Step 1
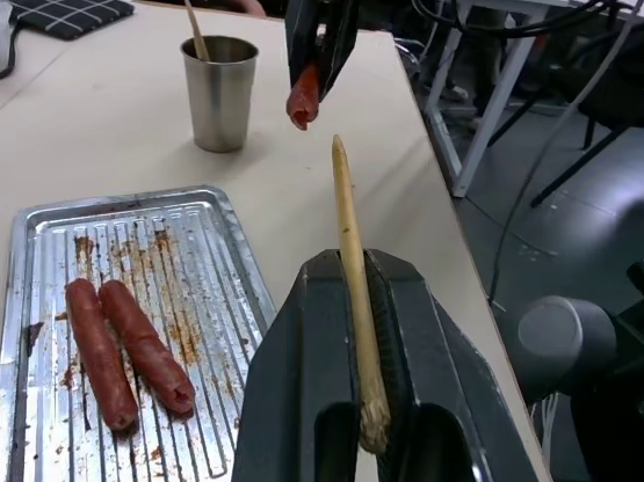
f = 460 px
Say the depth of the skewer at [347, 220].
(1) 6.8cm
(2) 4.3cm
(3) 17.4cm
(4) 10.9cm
4
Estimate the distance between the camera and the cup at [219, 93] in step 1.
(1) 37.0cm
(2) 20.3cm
1
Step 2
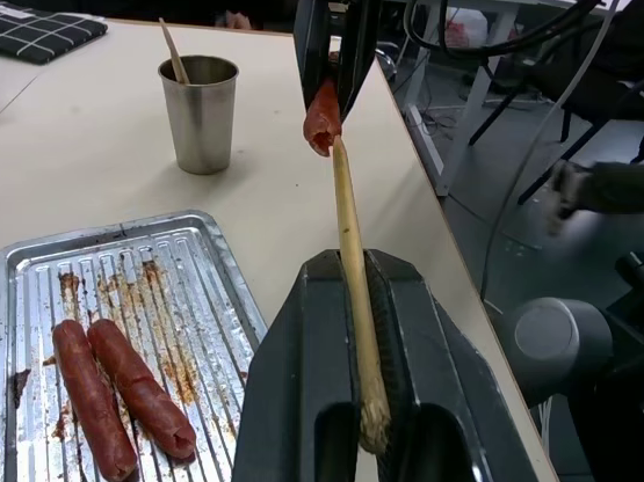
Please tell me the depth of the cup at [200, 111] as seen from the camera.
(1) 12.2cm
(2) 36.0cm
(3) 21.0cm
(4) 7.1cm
2
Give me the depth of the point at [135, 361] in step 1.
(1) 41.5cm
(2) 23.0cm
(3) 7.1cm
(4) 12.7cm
2
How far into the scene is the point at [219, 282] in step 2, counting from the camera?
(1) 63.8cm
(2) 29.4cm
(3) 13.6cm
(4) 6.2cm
2
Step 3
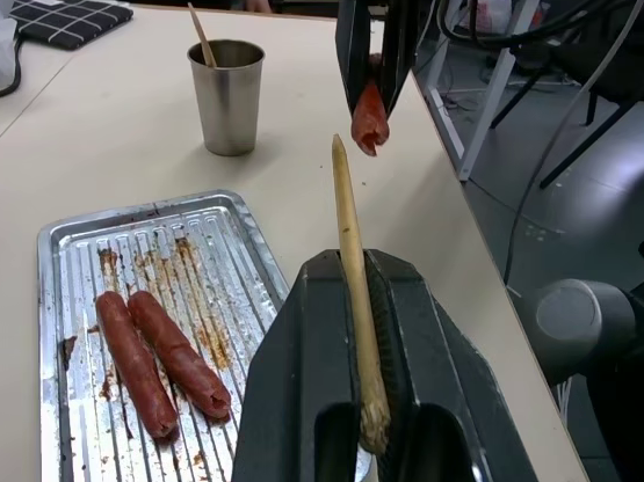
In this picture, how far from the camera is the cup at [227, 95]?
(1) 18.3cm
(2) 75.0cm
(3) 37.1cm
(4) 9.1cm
3
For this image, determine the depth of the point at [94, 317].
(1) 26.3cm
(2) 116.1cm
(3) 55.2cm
1
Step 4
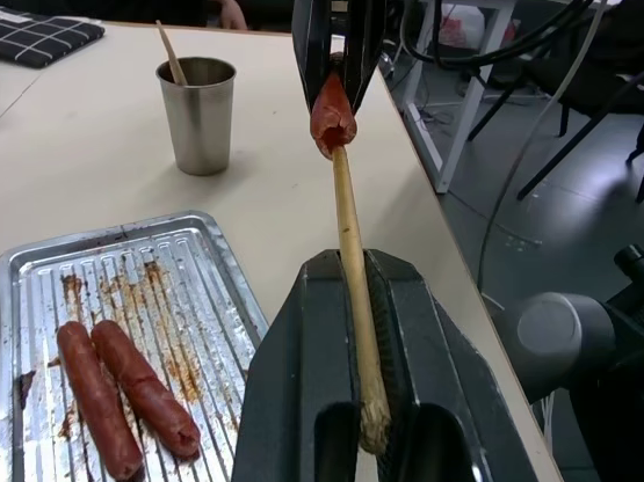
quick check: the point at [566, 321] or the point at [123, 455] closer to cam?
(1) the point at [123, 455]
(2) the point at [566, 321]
1
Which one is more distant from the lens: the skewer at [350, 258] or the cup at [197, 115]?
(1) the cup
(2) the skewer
1
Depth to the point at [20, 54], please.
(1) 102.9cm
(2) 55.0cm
2
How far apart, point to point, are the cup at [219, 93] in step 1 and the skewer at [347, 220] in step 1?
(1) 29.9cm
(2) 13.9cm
1
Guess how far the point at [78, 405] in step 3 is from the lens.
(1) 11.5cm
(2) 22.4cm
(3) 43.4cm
2
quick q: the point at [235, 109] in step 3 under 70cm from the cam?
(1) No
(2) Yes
2
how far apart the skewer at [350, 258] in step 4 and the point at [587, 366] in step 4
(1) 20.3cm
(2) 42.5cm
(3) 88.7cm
2
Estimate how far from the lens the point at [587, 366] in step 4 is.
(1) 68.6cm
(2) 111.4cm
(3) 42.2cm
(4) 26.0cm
3
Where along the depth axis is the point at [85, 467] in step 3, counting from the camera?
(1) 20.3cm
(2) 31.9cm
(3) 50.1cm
1
